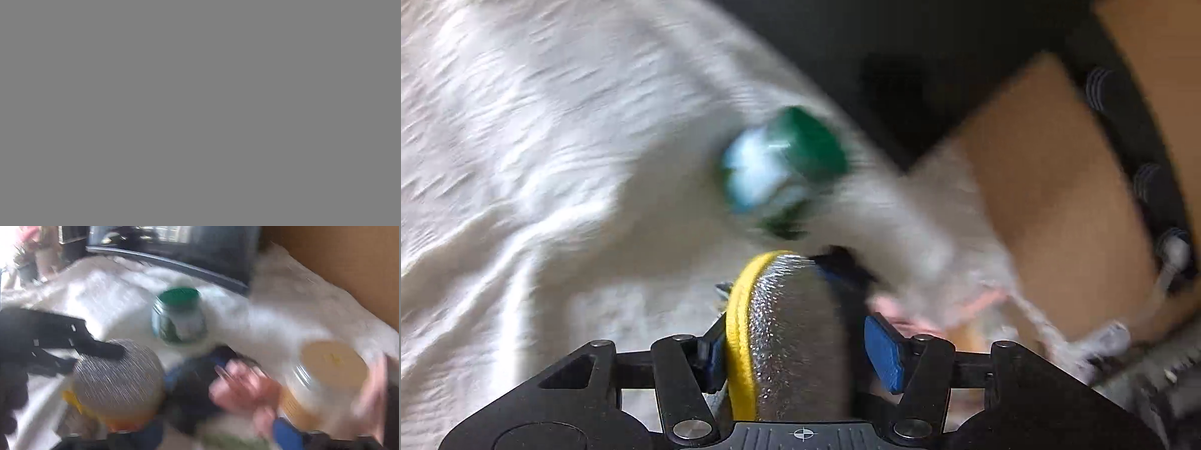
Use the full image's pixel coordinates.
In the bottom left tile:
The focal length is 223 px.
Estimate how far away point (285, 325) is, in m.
0.336
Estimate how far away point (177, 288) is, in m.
0.334
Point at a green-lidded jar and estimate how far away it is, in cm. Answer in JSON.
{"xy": [180, 315], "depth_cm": 30.6}
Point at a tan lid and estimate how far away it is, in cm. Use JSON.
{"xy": [326, 381], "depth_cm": 16.2}
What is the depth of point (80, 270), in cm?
50.2
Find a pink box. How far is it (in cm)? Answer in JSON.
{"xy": [377, 387], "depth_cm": 21.9}
